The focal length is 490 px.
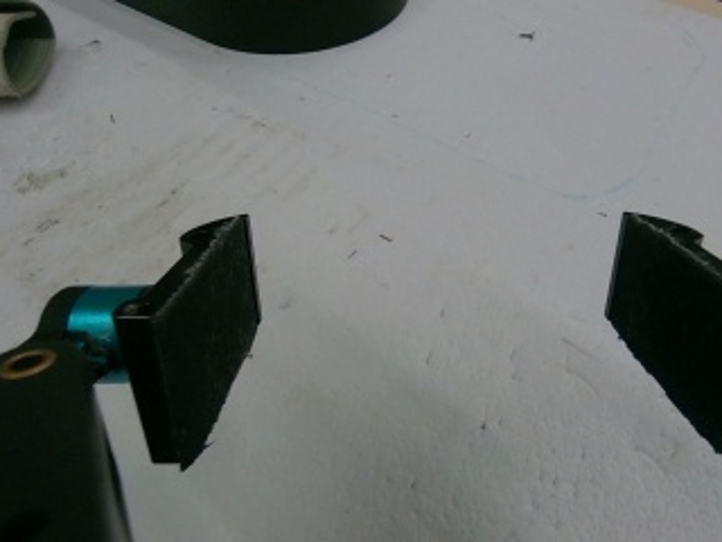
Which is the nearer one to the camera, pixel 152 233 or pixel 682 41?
pixel 152 233

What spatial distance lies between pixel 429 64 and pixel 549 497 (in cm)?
22.4

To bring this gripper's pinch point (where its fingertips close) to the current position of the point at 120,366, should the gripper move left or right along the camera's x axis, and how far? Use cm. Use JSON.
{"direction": "left", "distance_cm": 5.5}

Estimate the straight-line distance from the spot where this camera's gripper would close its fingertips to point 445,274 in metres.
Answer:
0.074

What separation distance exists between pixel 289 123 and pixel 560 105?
136mm

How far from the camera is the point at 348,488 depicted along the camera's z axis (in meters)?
0.140

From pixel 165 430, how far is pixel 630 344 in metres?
0.094

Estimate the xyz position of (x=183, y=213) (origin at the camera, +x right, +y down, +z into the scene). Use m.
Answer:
(-0.071, -0.023, 0.204)

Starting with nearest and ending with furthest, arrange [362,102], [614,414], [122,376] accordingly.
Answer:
[122,376]
[614,414]
[362,102]

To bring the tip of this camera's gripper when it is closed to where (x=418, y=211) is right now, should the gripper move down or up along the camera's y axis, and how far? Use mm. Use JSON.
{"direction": "up", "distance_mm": 33}

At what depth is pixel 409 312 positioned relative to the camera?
0.571 feet

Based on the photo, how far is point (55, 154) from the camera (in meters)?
0.232

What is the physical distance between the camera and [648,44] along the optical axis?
0.900 feet

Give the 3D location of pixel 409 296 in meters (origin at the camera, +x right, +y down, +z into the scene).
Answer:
(0.018, 0.009, 0.178)

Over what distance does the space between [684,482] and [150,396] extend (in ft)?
0.479

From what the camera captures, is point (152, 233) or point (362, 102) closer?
point (152, 233)

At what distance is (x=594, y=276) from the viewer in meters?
0.180

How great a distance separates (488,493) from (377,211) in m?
0.114

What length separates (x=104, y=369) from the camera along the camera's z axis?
8.2cm

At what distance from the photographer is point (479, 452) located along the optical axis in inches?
5.67

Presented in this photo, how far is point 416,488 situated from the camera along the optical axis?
13.9 cm

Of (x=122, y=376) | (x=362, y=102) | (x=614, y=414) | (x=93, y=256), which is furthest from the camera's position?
(x=362, y=102)

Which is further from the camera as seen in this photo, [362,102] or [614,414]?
[362,102]

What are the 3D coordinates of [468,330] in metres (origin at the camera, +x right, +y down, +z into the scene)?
(0.038, 0.021, 0.169)

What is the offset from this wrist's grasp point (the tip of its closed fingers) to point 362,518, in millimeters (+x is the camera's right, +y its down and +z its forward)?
(-16, 60, 24)

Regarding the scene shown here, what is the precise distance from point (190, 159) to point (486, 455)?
6.90 inches

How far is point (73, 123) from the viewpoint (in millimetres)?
247
